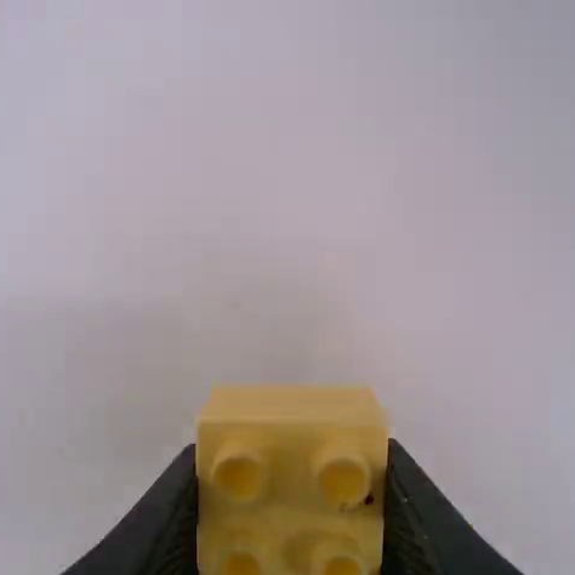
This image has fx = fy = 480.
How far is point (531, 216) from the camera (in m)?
0.16
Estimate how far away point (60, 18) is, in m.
0.17
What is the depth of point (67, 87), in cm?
16.4
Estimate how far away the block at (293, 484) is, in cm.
8.1
